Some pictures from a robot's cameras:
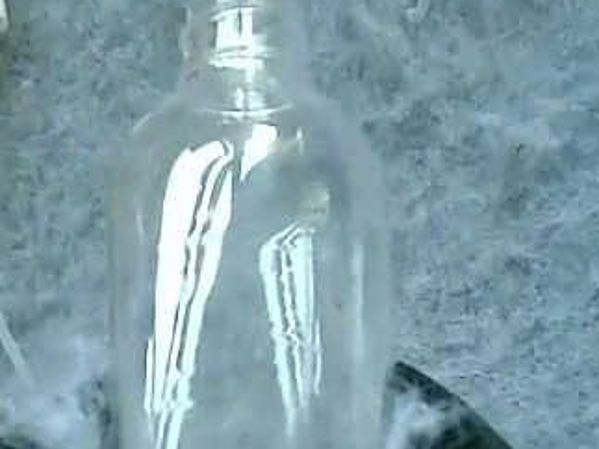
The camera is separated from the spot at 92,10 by 0.23m.
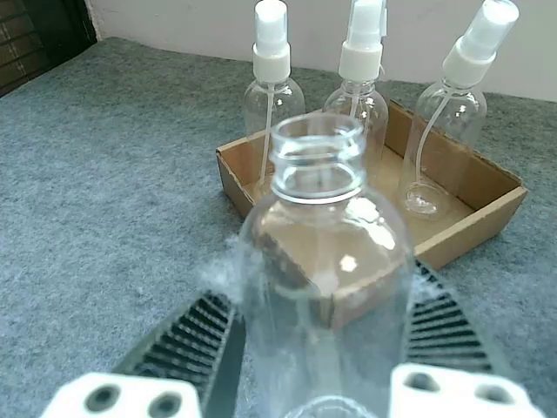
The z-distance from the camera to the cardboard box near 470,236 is 0.25m.
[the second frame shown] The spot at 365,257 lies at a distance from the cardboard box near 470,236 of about 0.18m.
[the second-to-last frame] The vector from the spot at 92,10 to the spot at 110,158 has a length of 0.04m.
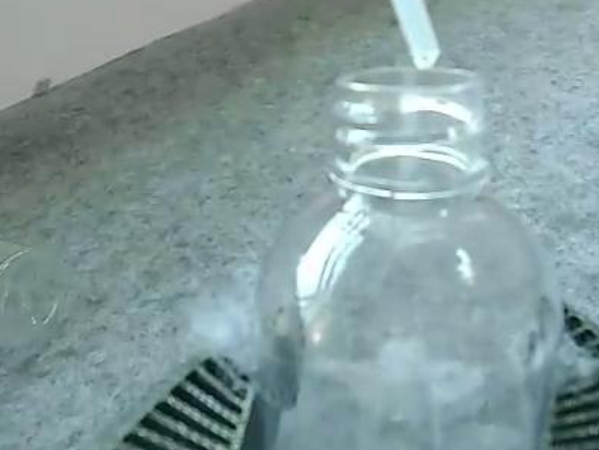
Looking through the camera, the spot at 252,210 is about 0.35m away.
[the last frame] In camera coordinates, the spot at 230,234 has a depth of 0.34m.
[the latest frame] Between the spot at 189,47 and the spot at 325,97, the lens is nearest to the spot at 325,97.
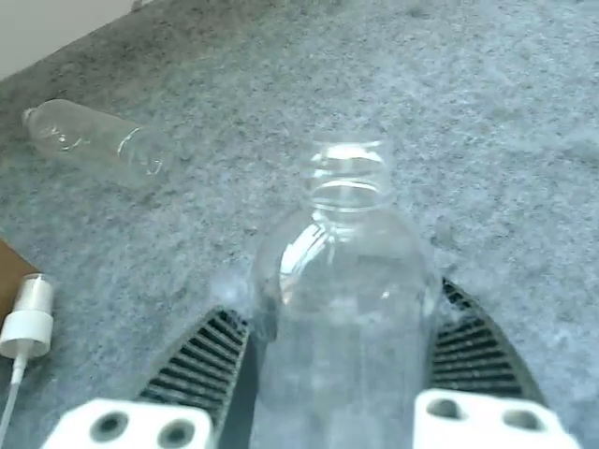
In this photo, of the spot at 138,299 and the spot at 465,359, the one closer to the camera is the spot at 465,359.
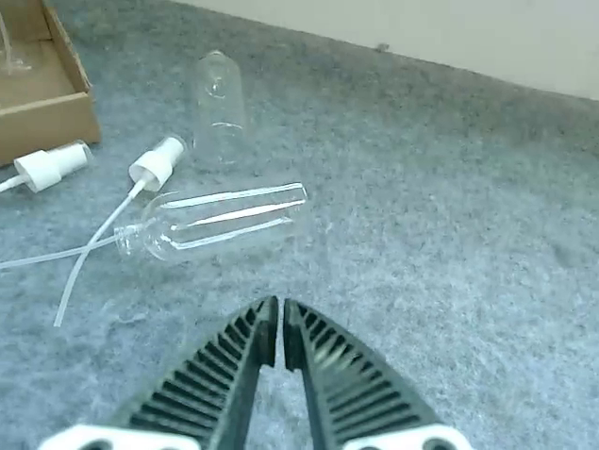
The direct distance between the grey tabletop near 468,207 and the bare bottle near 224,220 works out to 0.18m.
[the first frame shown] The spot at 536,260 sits 0.22m from the camera.
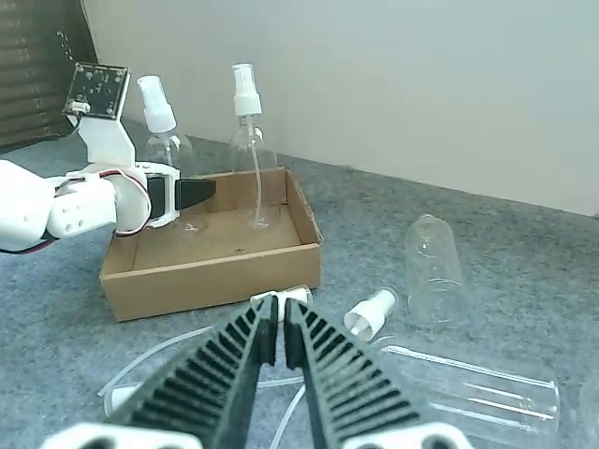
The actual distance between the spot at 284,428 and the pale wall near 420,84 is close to 0.35m.
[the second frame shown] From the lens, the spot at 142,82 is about 0.46m away.
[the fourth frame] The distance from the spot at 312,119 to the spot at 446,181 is 0.10m.
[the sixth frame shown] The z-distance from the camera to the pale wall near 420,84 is 0.43m.
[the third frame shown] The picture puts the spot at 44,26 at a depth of 0.45m.
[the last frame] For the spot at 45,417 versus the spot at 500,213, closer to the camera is the spot at 45,417.
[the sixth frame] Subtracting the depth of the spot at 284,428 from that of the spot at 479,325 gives 0.06m.
